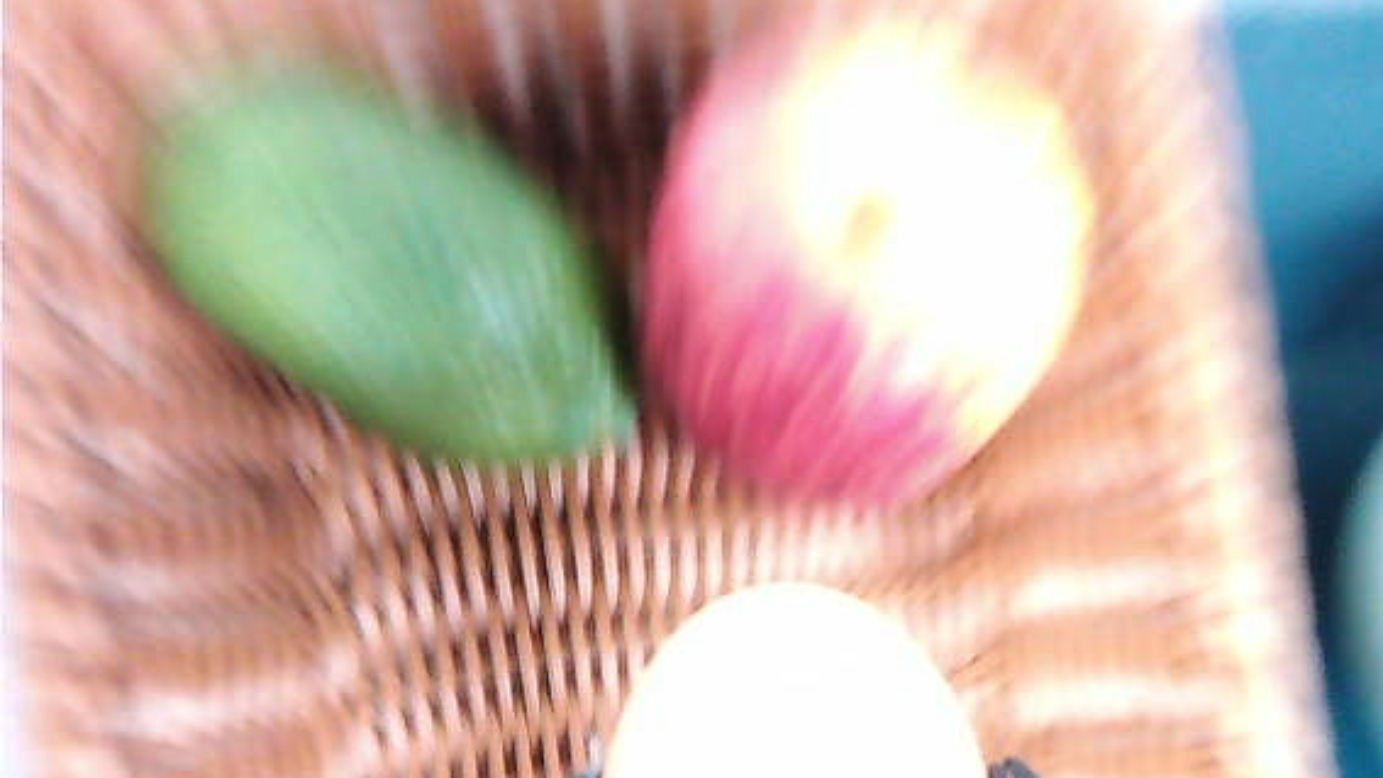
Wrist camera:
### How far back from the lens is the green avocado?
Options: 17 centimetres | 8 centimetres
17 centimetres

### Estimate the green avocado's real width, not how big it looks in the image.
Options: 5 centimetres | 3 centimetres
5 centimetres

### The basket — depth?
Options: 76 centimetres | 11 centimetres | 40 centimetres | 21 centimetres
21 centimetres

### I want to know how far the red apple is from the camera.
Options: 17 centimetres | 12 centimetres
17 centimetres

